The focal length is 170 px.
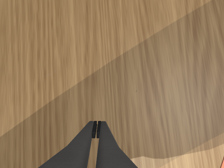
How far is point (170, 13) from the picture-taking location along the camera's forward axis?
157 millimetres

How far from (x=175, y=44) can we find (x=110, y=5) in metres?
0.071

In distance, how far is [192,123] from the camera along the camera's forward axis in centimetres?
13.8

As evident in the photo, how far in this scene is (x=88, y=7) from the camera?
168mm

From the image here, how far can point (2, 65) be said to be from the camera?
0.168m

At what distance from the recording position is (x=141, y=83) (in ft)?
0.489

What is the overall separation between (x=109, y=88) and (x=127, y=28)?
0.190 feet

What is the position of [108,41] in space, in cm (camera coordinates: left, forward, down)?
(0.3, 15.9, -3.9)

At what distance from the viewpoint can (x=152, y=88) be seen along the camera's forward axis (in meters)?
0.147

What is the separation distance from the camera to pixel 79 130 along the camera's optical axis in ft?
0.484

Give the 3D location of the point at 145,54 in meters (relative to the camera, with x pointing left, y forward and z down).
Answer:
(-0.029, 0.153, -0.026)

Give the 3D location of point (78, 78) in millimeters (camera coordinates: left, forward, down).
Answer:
(31, 156, -5)

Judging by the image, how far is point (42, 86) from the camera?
6.26 inches

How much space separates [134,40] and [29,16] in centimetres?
11.0

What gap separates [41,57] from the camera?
0.165m
